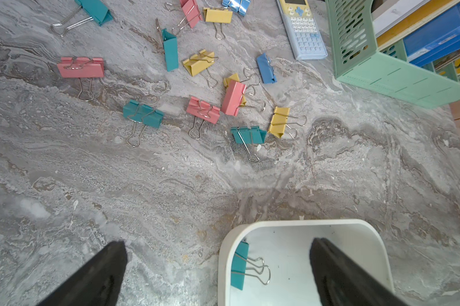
Q: Is the teal binder clip at 89,3 on the right-hand or left-hand side of the pink clip at 235,90 in this picture?
A: Left.
Q: Quick check: does the calculator need to move right to match the stationary gripper's horizontal position?
A: No.
Q: What vertical direction in the picture is the calculator from the pink clip at 235,90, up or down?
A: Up.
Q: For the blue clip at 264,67, the stationary target, which direction must the teal binder clip at 89,3 be moved horizontally in the image?
A: Right.
